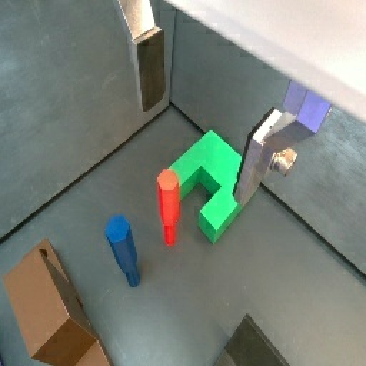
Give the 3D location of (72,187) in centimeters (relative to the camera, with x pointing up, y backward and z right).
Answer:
(-0.4, -34.8, -16.6)

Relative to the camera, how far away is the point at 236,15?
0.071m

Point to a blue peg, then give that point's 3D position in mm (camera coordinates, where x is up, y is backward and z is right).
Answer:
(123, 250), at (-47, -211, -52)

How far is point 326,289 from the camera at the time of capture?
11.01 inches

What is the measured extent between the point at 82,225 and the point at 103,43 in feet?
0.714

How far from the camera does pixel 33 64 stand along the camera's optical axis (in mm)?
308

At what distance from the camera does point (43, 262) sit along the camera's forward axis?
0.618ft

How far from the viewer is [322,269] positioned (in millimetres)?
292

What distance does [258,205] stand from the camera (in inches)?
13.26

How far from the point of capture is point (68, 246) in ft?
0.994

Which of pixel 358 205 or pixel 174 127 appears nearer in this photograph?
pixel 358 205

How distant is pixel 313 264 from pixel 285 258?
37 mm

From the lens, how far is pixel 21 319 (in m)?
0.168

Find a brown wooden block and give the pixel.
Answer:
(50, 307)

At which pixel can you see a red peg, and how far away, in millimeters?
(170, 207), 243 millimeters

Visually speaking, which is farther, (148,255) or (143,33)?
(148,255)

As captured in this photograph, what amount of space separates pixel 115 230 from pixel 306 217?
26.2cm

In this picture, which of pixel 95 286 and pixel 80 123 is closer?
pixel 95 286

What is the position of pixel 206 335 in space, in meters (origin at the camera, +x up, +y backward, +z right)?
(-0.130, -0.255, 0.032)

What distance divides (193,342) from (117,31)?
1.193ft
